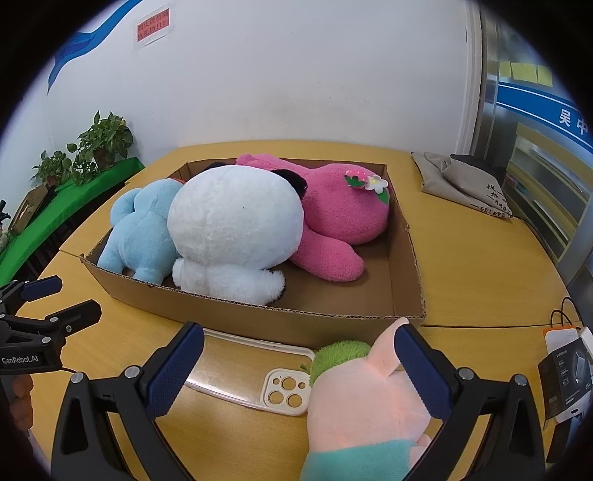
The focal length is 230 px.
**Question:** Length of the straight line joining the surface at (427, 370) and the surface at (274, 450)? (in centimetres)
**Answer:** About 17.2 centimeters, straight-line.

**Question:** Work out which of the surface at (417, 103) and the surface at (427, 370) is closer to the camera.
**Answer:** The surface at (427, 370) is nearer the lens.

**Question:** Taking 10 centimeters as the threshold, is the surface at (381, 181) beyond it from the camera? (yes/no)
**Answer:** Yes.

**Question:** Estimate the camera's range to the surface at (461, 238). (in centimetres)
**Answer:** It's roughly 36.8 centimeters from the lens.

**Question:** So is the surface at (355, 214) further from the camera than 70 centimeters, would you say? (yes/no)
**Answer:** No.

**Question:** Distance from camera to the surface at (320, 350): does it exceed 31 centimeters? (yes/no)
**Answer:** No.

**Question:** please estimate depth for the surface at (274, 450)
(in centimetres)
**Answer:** 15.1 centimeters.

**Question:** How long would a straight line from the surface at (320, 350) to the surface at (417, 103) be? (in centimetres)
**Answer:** Straight line: 89.8 centimeters.

